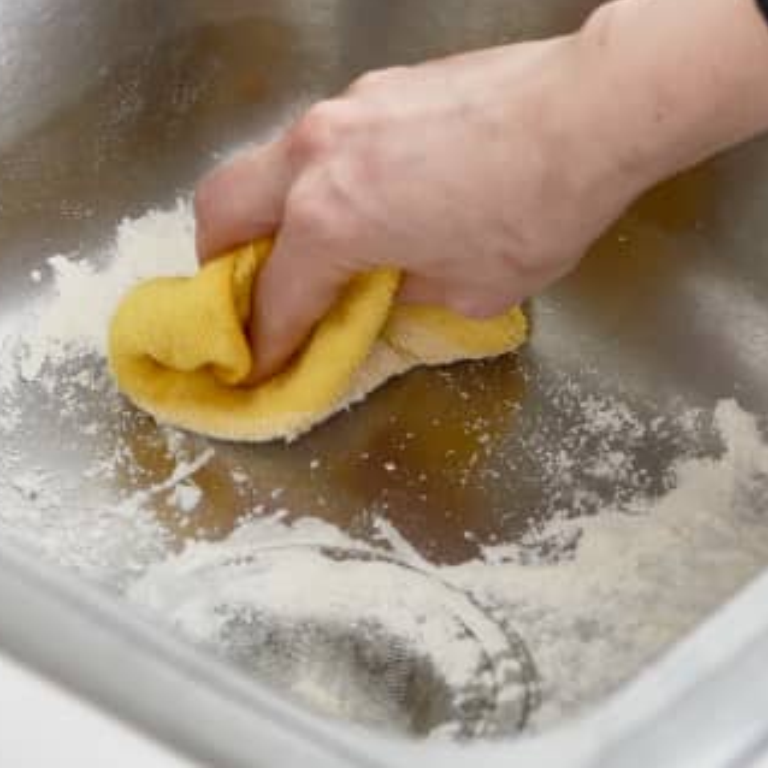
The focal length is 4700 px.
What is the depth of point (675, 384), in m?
1.619
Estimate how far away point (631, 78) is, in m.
1.426
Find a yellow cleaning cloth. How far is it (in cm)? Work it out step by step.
Location: (321, 381)
Edge pixels: (109, 357), (523, 338)
Size in the image = √((523 - 109)² + (357 - 338)²) = 414 px
Actual size ≈ 13.9 cm
Depth = focal length × actual size / size in the image = 4700 × 13.9 / 414 = 157.8 cm
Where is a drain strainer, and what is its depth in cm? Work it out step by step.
Location: (352, 634)
Edge pixels: (145, 576), (535, 692)
Size in the image = √((535 - 145)² + (692 - 576)²) = 407 px
Actual size ≈ 13.1 cm
Depth = focal length × actual size / size in the image = 4700 × 13.1 / 407 = 151.3 cm
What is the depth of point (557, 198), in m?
1.460
